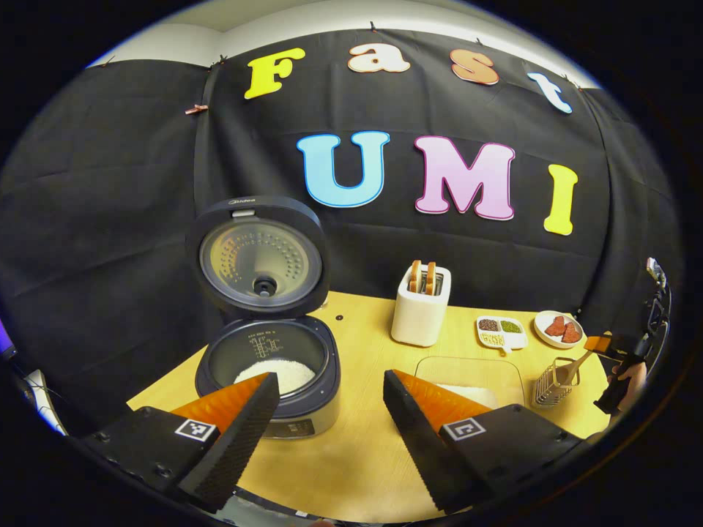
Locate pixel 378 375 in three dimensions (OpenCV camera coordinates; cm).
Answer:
(6.5, 27.6, 45.7)

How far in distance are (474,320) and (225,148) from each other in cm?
122.3

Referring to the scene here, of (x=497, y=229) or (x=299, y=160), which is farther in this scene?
(x=299, y=160)

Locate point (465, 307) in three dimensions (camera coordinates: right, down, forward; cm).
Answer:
(42.9, 18.0, 79.0)

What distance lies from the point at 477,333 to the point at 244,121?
1246mm

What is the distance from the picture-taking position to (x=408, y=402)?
9.6 cm

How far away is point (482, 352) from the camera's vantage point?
496 mm

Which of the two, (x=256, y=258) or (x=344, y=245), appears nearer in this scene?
(x=256, y=258)

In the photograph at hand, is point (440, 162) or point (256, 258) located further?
point (440, 162)

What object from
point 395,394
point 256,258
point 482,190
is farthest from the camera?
point 482,190

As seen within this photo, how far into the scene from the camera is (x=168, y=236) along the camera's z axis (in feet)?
2.396

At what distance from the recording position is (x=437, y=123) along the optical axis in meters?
0.611

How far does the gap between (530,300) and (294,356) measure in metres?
0.873

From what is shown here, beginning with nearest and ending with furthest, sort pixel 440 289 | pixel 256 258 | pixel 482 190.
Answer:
pixel 256 258, pixel 440 289, pixel 482 190

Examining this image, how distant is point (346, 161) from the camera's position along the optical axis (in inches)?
29.16

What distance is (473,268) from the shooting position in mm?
744

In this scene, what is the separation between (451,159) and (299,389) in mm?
798

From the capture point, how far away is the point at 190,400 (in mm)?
319

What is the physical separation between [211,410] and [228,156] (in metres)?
1.063

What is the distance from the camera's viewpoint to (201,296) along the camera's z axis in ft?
2.968

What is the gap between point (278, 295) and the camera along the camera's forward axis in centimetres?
40.2

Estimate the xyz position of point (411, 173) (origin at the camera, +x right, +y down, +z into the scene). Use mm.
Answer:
(204, -335, 704)

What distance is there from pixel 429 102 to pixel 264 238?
75.2 centimetres
